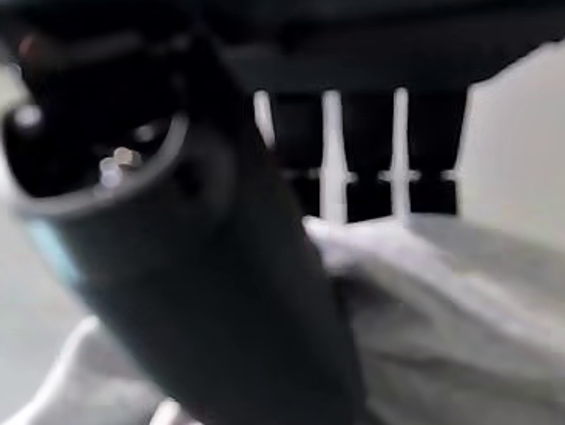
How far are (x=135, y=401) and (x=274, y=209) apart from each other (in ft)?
0.198

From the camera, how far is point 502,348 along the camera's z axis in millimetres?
89

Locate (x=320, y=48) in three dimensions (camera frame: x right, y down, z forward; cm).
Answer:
(0.6, -2.4, 6.8)

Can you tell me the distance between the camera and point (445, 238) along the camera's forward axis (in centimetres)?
10.2

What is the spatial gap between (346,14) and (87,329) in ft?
0.306

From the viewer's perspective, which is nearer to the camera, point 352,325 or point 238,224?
point 238,224

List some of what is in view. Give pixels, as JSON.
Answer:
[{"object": "fabric", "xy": [508, 379]}]

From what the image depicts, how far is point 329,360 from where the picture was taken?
0.078 meters

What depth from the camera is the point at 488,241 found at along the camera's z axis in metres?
0.101

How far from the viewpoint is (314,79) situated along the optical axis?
0.264 ft

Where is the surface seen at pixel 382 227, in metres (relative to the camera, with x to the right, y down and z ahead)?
(0.023, 0.004, 0.105)

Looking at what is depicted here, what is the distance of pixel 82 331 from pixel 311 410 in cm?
6.6

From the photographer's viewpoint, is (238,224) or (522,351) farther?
(522,351)

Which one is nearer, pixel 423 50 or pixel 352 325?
pixel 423 50

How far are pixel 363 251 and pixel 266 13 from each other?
0.056 m

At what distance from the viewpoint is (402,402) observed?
9.1cm

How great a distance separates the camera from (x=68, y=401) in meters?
0.105

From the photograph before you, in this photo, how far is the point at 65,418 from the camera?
0.343 ft
